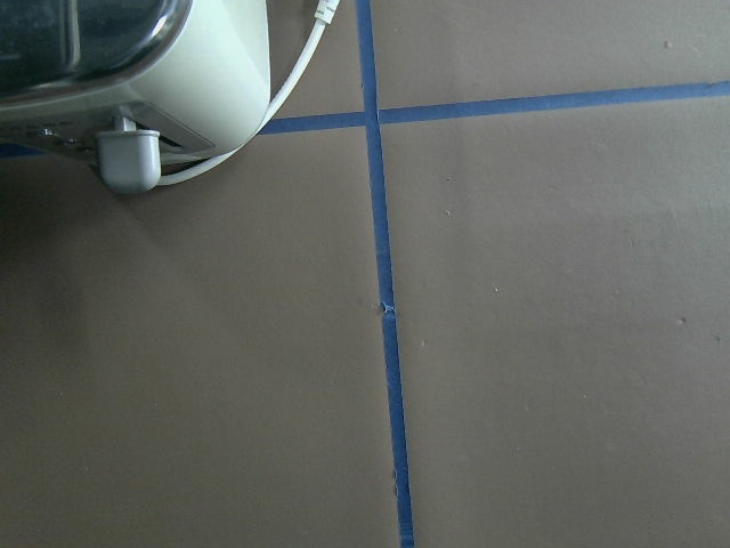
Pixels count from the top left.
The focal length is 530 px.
Report the depth value at the spot at pixel 302,493.
Answer:
37.3 centimeters
please estimate depth for the spot at pixel 423,454
Answer:
37.1 centimeters
How far apart are the spot at pixel 314,300 and the spot at pixel 302,493 in real space, point to point?
Answer:
13.6 centimeters
